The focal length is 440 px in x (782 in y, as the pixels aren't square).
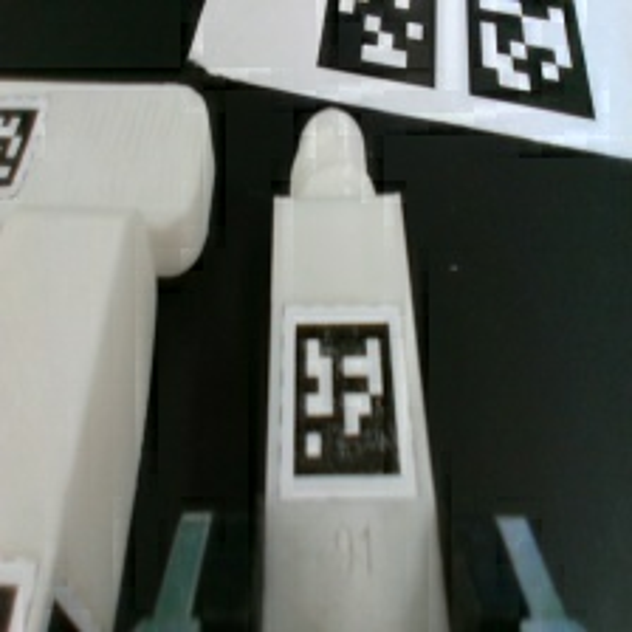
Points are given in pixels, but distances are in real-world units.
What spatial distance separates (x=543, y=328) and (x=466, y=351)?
25mm

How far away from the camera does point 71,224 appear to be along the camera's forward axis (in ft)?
0.353

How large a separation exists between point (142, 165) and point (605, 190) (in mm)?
156

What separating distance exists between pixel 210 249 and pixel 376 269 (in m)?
0.072

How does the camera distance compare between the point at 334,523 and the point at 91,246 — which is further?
the point at 91,246

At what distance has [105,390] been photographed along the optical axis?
0.099m

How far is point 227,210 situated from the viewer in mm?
153

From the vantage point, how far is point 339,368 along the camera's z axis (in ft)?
0.273

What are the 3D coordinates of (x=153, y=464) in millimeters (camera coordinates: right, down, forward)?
(-44, 23, 119)

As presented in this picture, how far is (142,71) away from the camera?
0.588ft

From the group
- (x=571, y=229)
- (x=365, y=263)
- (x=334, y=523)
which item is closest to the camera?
(x=334, y=523)

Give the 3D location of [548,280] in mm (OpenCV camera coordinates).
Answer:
(74, -5, 144)

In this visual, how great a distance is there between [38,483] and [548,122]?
17.6 cm

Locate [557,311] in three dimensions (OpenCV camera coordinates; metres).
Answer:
(0.074, 0.000, 0.140)

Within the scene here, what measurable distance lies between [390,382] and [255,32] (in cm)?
13.8

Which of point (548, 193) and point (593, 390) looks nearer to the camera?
point (593, 390)

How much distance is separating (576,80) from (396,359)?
0.145m

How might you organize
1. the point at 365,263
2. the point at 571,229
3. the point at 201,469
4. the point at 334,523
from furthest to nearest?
the point at 571,229 > the point at 201,469 > the point at 365,263 > the point at 334,523

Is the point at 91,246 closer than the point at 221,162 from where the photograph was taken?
Yes

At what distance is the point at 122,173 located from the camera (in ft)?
0.418

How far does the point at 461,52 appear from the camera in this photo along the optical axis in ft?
0.616

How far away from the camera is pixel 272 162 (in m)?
0.162

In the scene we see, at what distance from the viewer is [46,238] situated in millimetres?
106
